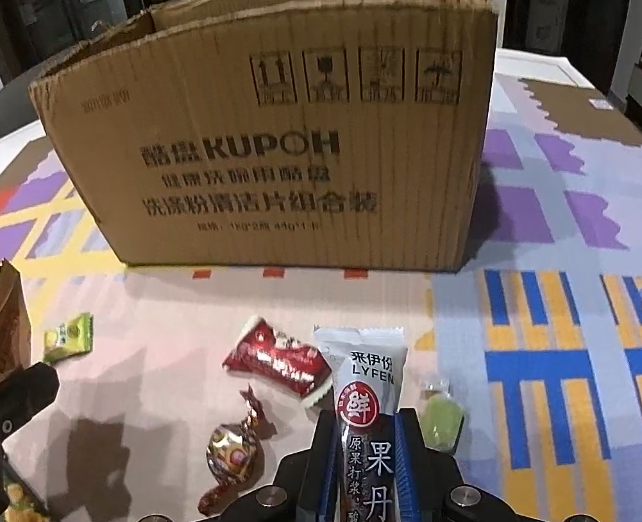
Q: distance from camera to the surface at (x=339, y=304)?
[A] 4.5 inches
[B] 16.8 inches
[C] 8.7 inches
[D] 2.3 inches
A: [C]
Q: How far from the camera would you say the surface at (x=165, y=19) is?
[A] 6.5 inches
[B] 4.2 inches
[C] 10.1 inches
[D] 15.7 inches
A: [C]
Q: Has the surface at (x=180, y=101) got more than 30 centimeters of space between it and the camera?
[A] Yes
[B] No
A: [B]
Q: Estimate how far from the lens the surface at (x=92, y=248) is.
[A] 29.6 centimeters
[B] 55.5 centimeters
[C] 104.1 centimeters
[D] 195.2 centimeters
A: [A]
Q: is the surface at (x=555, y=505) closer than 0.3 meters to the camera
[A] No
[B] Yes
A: [B]
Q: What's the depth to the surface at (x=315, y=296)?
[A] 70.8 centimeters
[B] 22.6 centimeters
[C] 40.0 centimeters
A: [B]
